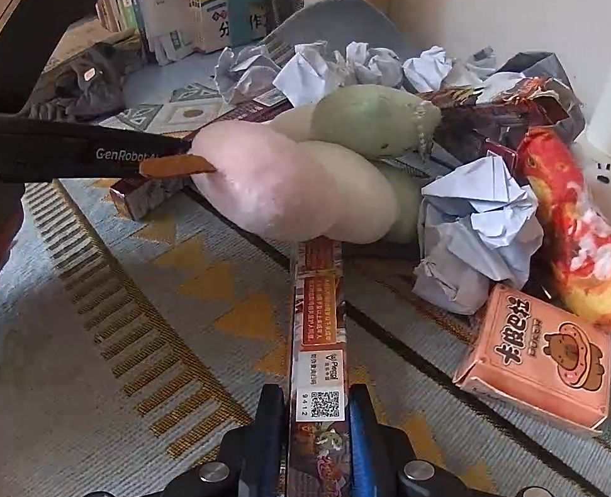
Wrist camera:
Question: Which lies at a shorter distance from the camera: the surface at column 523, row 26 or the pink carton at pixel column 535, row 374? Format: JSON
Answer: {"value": "pink carton at pixel column 535, row 374"}

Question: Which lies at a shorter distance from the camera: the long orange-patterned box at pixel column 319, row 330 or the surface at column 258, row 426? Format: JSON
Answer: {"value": "surface at column 258, row 426"}

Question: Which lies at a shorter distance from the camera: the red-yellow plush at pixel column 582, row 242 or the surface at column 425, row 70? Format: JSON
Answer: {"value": "red-yellow plush at pixel column 582, row 242"}

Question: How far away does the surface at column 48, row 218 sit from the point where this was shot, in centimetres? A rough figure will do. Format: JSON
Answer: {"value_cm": 20}

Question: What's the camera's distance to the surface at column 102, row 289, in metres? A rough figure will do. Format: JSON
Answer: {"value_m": 0.16}

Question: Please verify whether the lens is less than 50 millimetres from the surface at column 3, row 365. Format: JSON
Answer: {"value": false}

